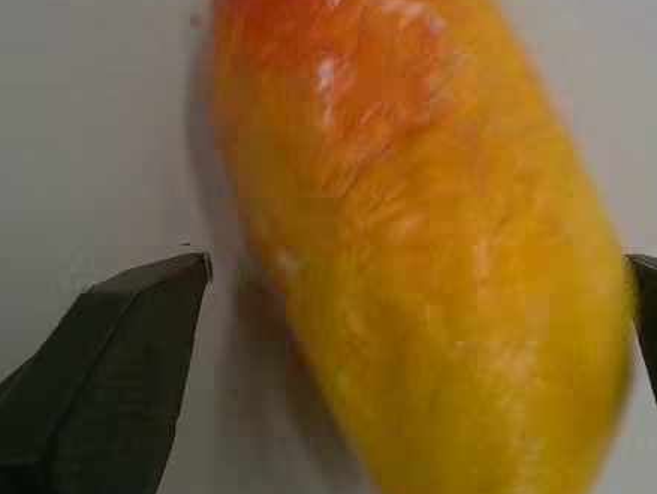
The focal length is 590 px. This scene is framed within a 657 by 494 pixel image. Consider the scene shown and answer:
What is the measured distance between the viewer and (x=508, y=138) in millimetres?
78

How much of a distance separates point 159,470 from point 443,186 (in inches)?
2.09

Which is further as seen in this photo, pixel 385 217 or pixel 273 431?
pixel 273 431

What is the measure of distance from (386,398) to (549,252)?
0.028 m

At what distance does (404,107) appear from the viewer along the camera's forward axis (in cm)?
7.7

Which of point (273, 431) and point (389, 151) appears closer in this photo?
point (389, 151)

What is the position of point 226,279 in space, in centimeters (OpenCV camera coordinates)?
(-1.9, 0.6, 11.2)

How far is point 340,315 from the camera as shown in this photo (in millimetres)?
76

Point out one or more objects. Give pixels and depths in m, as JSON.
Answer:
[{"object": "mango", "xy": [421, 205], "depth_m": 0.073}]

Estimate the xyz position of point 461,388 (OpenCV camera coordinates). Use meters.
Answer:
(0.016, 0.017, 0.071)

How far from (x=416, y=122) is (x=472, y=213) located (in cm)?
1.4

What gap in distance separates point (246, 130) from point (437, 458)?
0.166 ft

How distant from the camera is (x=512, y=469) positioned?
72mm

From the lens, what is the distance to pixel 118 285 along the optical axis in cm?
7.7

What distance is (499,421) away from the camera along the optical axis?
0.232 feet

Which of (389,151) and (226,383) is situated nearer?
(389,151)

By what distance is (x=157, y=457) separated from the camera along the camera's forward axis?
3.18 inches

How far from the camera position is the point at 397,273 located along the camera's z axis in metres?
0.072
